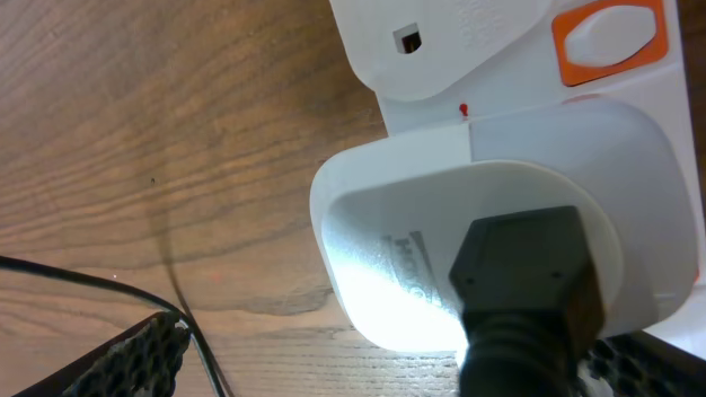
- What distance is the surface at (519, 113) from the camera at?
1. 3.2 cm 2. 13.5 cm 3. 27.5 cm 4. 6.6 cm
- 4. 6.6 cm
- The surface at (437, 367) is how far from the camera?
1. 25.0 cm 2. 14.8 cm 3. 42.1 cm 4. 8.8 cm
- 2. 14.8 cm
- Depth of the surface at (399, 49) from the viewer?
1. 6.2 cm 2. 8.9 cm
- 2. 8.9 cm
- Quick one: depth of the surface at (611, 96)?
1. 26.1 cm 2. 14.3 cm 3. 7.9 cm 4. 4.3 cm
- 3. 7.9 cm
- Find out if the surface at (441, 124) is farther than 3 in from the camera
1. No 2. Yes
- 2. Yes
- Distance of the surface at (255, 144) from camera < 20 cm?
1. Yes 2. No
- 1. Yes
